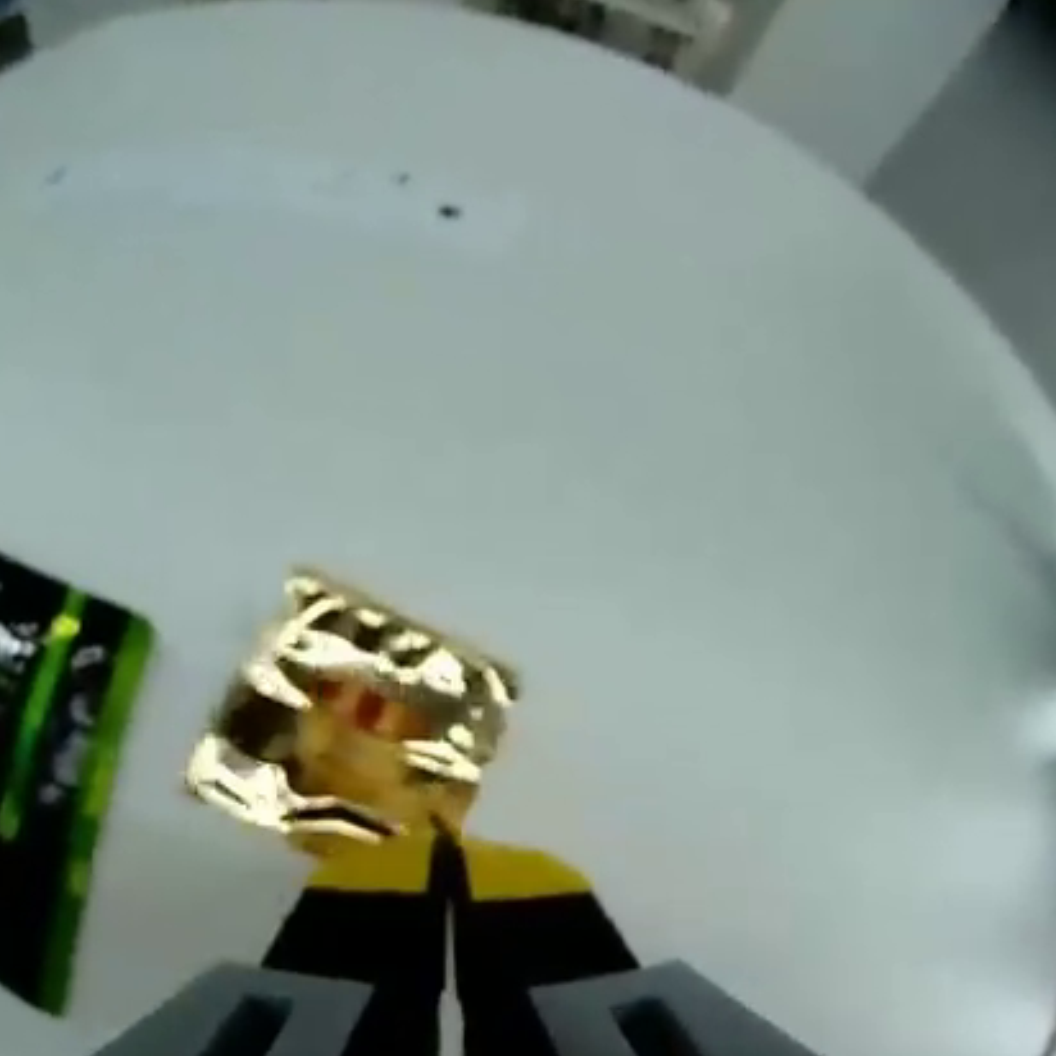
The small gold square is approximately 2.6 in in width.
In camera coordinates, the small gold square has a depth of 5.1 in.
